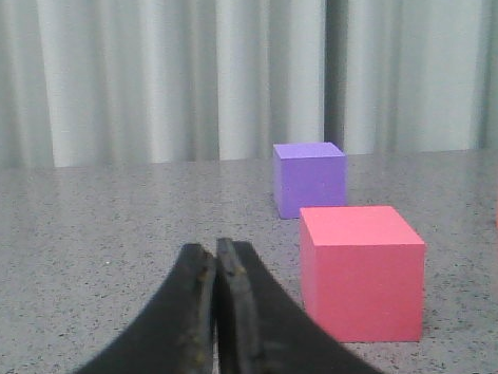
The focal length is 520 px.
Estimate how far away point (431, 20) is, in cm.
70.5
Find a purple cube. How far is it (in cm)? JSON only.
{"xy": [310, 171], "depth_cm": 48.3}
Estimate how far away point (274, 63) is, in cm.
72.3
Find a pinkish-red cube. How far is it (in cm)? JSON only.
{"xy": [362, 254], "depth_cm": 28.7}
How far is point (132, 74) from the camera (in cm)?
72.2
